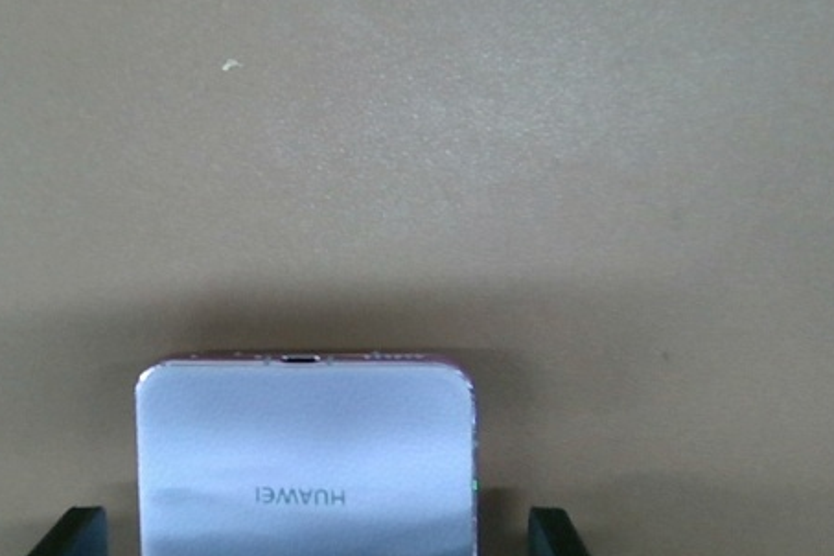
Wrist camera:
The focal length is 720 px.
### Distance from the end of the fingers to the pale lilac-white phone at (306, 525), please. Use cm. Round it. Leave out the unit.
1

